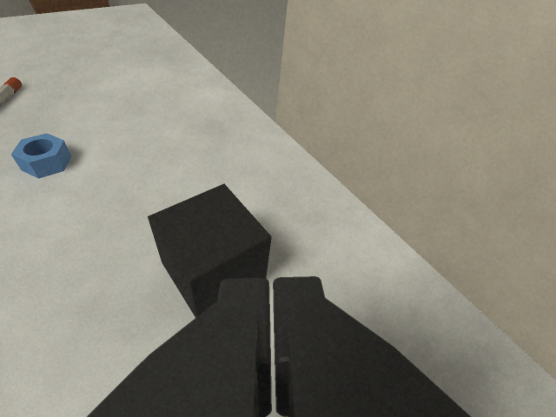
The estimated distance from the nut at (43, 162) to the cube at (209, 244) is 139 mm.
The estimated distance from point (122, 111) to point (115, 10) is 224 mm.
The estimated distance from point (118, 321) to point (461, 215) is 426 mm.
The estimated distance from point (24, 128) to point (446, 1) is 416 mm.
